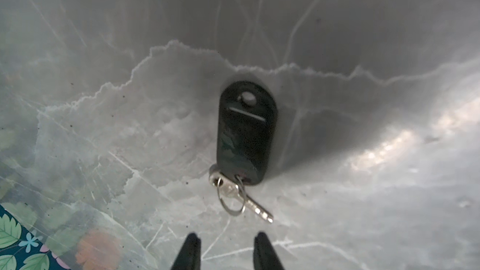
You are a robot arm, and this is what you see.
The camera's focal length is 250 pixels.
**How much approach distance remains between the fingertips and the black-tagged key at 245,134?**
0.018 m

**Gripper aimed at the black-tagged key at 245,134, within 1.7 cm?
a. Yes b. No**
b.

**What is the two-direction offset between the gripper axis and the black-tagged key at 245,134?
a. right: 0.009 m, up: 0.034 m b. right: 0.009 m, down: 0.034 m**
a.

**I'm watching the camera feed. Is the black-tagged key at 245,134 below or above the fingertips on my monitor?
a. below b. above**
b.

